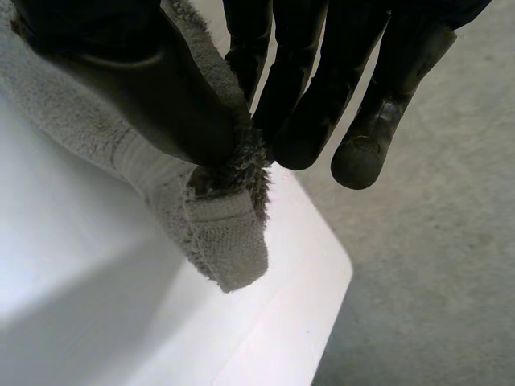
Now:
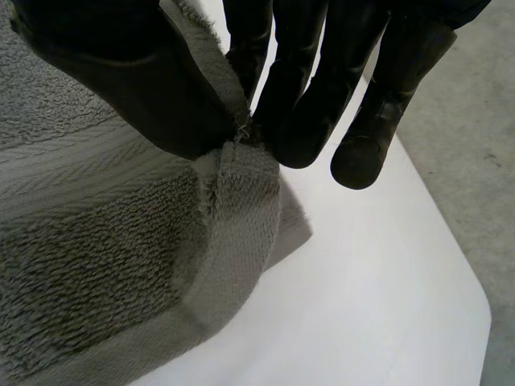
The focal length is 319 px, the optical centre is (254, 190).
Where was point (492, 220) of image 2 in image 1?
[346, 207]
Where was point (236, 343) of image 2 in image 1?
[168, 291]
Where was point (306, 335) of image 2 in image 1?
[211, 286]
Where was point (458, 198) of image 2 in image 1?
[324, 194]
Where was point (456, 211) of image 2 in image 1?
[324, 203]
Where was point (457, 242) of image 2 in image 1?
[328, 225]
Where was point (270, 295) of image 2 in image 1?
[187, 265]
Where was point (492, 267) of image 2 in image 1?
[351, 238]
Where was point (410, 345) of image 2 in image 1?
[284, 290]
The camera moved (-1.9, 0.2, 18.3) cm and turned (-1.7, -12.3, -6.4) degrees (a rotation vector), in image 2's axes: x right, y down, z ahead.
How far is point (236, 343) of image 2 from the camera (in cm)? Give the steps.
Match in image 1: (168, 291)
Lens distortion: small
With the camera's turn undone = (168, 291) rotated by (1.7, 12.3, 6.4) degrees = (229, 271)
Parallax in y = 271 - 343 = -72 px
Pixels from centre = 271 - 190 = 81 px
Depth = (focal length × move down - pixels from centre × move ahead) / parallax = (319 × 0.2 - 81 × 18.3) / (-72) = (63.8 - 1482.3) / (-72) = -1418.5 / (-72) = 19.7 cm
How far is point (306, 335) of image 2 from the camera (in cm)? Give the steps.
Match in image 1: (211, 286)
Lens distortion: small
With the camera's turn undone = (211, 286) rotated by (1.7, 12.3, 6.4) degrees = (270, 273)
Parallax in y = 273 - 335 = -62 px
Pixels from centre = 273 - 190 = 83 px
Depth = (focal length × move down - pixels from centre × move ahead) / parallax = (319 × 0.2 - 83 × 18.3) / (-62) = (63.8 - 1518.9) / (-62) = -1455.1 / (-62) = 23.5 cm
